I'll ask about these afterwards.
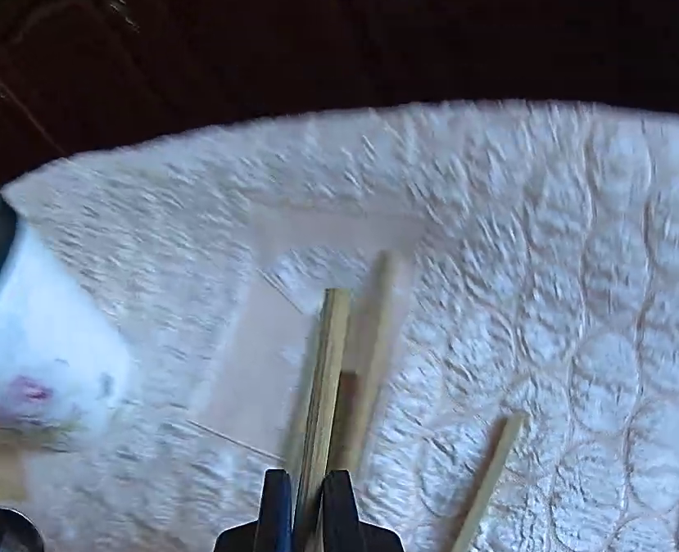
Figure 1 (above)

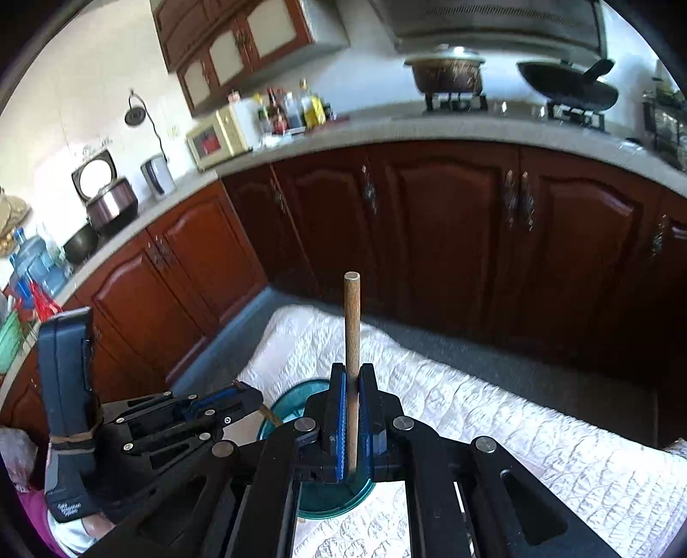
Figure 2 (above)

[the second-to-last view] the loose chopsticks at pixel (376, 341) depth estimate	9.1 inches
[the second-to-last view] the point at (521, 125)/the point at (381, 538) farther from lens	the point at (521, 125)
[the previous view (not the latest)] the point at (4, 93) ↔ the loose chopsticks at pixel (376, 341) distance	42.4 inches
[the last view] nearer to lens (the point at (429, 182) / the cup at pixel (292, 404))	the cup at pixel (292, 404)
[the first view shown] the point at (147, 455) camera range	9.4 inches
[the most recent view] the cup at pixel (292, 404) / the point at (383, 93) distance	49.8 inches
